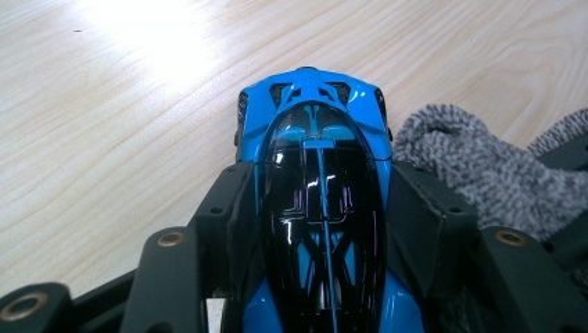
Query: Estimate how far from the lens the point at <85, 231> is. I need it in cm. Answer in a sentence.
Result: From the viewpoint of this photo, the point at <85, 231> is 12.9 centimetres away.
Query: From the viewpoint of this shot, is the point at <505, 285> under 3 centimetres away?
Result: no
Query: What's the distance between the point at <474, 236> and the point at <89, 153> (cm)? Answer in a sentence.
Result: As the crow flies, the point at <474, 236> to the point at <89, 153> is 16.6 centimetres.
